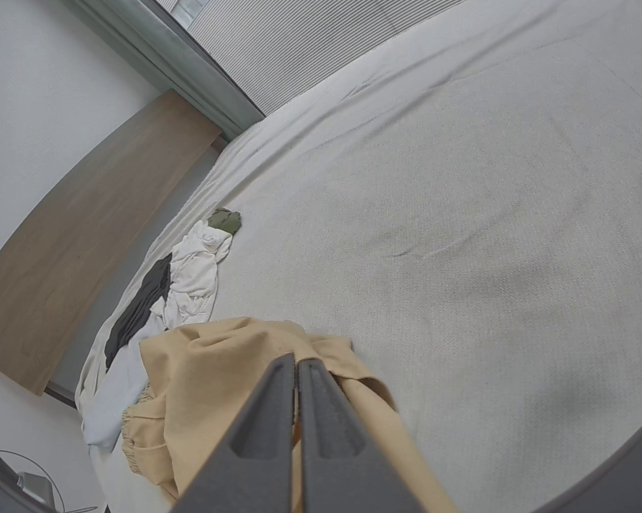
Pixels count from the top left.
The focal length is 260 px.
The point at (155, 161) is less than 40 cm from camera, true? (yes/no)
no

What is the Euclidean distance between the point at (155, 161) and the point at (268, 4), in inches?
about 36.1 in

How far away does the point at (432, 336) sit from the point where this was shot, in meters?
about 0.182 m

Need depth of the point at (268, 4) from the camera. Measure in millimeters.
about 831 mm

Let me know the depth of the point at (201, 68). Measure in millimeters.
about 972 mm

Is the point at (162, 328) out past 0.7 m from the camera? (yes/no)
no

